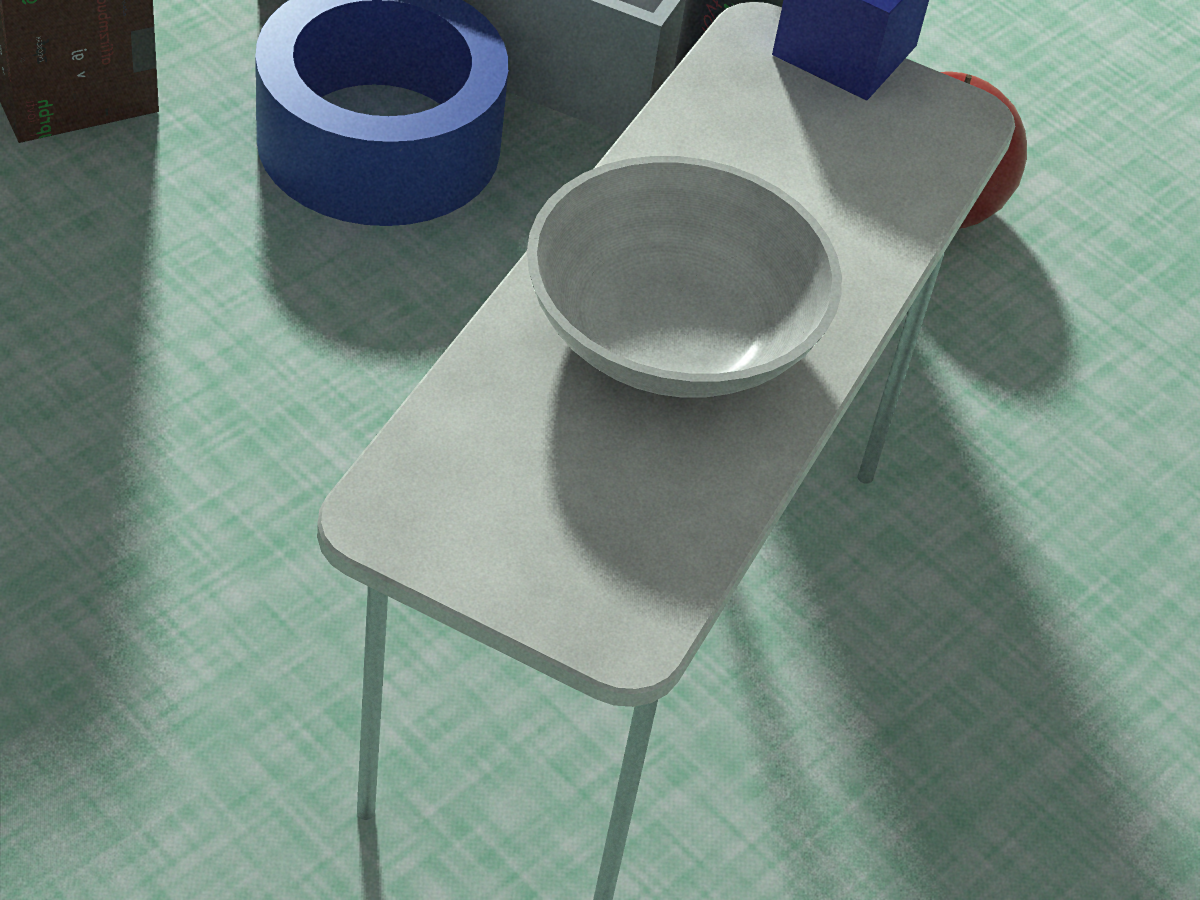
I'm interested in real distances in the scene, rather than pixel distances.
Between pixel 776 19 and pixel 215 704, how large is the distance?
31.2 centimetres

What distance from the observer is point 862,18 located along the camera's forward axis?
739 millimetres

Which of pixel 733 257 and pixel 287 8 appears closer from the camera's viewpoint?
pixel 733 257

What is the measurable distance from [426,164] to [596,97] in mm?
104

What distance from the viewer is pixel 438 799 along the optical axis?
770 millimetres

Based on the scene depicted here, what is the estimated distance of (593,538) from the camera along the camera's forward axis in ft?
2.048

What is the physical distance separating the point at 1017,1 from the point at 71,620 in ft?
1.875

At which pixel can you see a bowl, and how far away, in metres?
[683,275], 0.690 metres

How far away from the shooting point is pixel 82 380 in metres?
0.876

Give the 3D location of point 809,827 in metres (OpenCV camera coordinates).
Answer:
(0.073, 0.132, 0.779)

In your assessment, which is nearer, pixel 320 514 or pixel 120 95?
pixel 320 514

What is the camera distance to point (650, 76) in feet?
3.192

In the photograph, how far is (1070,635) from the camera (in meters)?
0.847

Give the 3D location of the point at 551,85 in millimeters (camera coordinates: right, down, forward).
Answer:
(-22, -164, 1001)

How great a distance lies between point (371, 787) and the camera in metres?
0.747

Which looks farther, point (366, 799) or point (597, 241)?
point (366, 799)

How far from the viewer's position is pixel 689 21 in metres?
0.902
